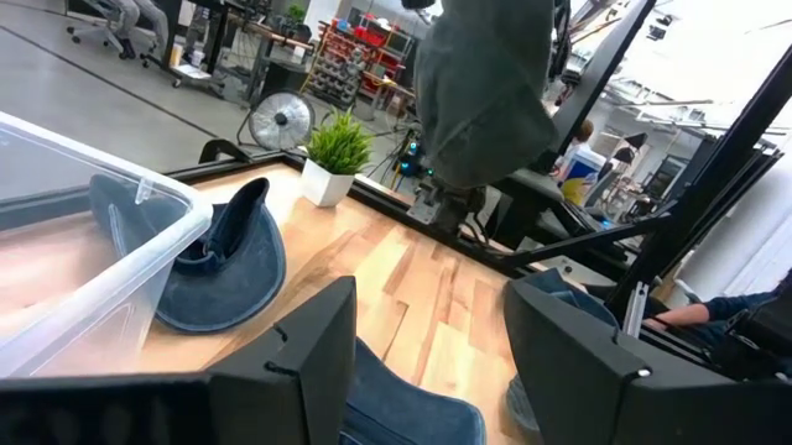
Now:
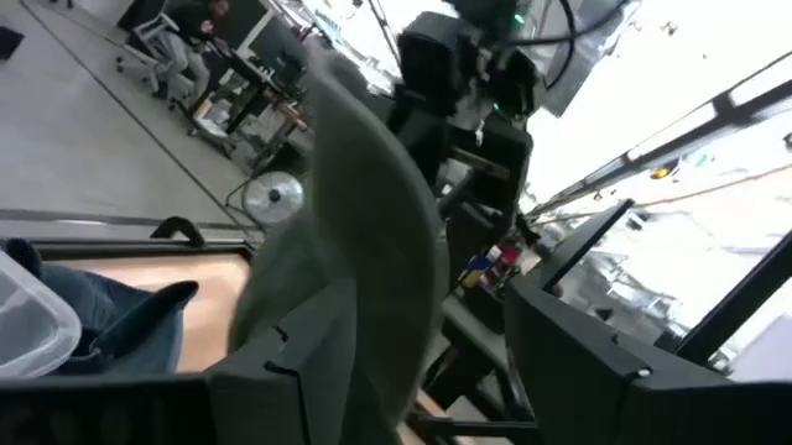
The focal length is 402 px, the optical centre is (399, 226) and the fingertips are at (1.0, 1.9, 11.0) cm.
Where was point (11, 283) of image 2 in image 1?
[134, 179]
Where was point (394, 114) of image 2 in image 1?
out of view
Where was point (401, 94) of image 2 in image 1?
out of view
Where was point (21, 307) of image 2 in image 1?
[148, 200]
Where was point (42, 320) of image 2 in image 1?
[172, 207]
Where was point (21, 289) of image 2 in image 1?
[144, 180]
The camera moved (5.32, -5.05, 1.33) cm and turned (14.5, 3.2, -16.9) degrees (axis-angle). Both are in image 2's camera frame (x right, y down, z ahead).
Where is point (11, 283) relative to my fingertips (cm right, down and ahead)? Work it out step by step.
In image 1: (134, 179)
Lens distortion: small
With the camera's turn undone = (134, 179) rotated by (-14.5, -3.2, 16.9) degrees = (118, 200)
Shift in x = 118 − 11 = 107 px
Pixels from centre = 118 − 399 = -281 px
Depth = (focal length × move right − pixels from centre × move ahead) / shift = (402 × 5.32 − (-281) × 1.33) / 107 = (2138.64 − (-373.73)) / 107 = 2512.37 / 107 = 23.5 cm
Right of the camera ≈ -23.0 cm
Down from the camera ≈ 3.4 cm
From the fingertips = (right, down, depth) − fingertips = (-23.0, 3.4, 23.5) − (1.0, 1.9, 11.0) = (-24.0, 1.5, 12.5) cm
Between the fingers? no
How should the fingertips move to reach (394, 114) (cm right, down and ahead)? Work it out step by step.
In image 1: out of view, so can't triangulate
Depth by eye ≈ 27.2 cm
Right of the camera = (x − centre x) × depth / focal length = (394 − 399) × 27.2 / 402 = -0.3 cm
Down from the camera = (y − centre y) × depth / focal length = (114 − 226) × 27.2 / 402 = -7.6 cm
From the fingertips = (right, down, depth) − fingertips = (-0.3, -7.6, 27.2) − (1.0, 1.9, 11.0) = (-1.3, -9.5, 16.2) cm
Between the fingers? no
